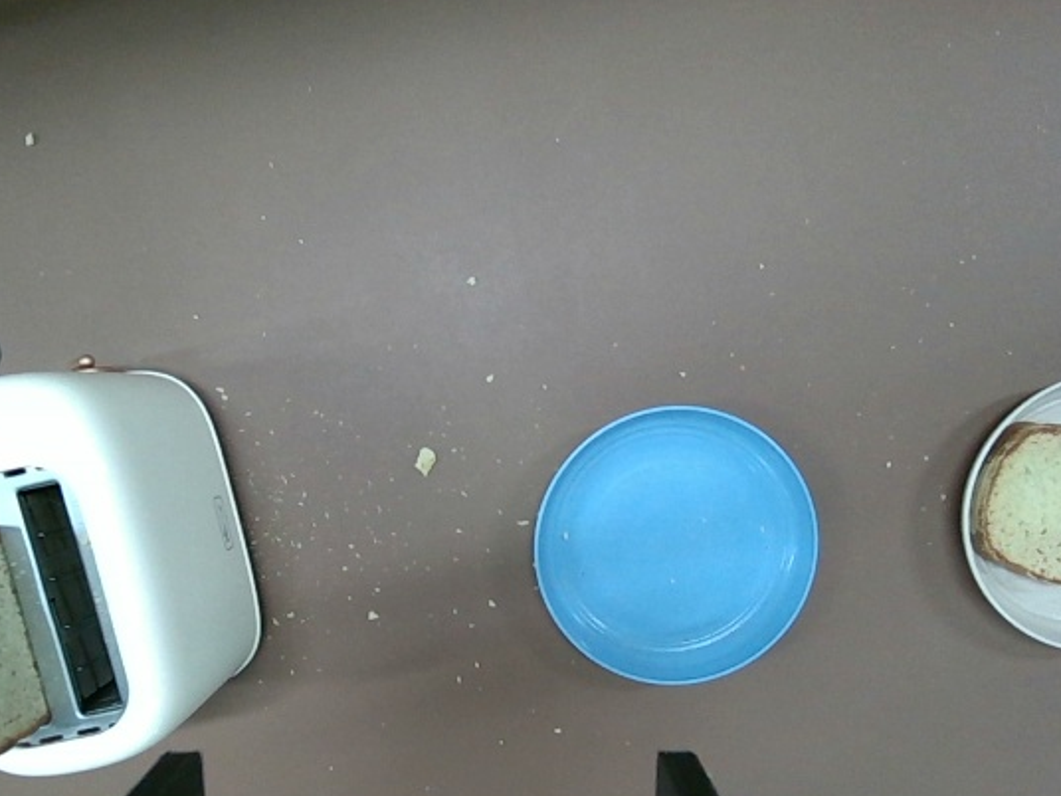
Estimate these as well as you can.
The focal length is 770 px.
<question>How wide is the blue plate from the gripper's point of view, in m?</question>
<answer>0.197</answer>
